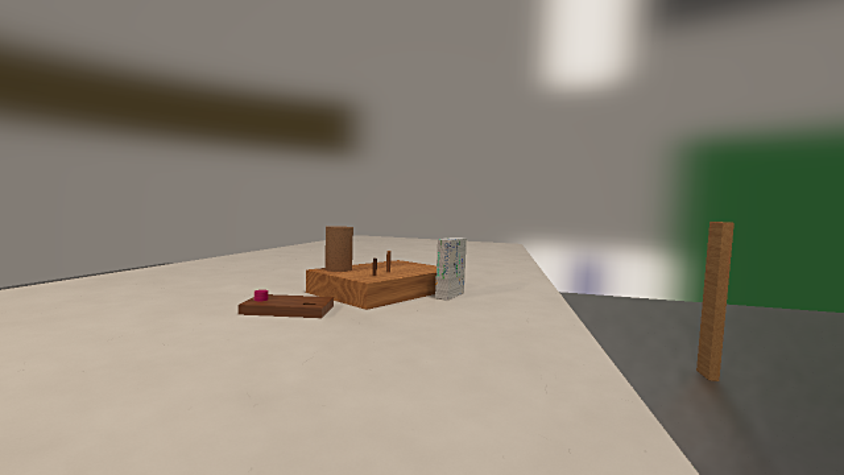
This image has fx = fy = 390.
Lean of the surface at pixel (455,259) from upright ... 0 degrees
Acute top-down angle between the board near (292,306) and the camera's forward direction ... 89 degrees
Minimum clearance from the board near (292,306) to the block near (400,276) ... 0.6 inches
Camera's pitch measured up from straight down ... 86 degrees
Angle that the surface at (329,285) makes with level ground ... 90 degrees
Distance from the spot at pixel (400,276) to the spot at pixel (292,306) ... 5.0 inches
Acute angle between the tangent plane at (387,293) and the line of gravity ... 0 degrees
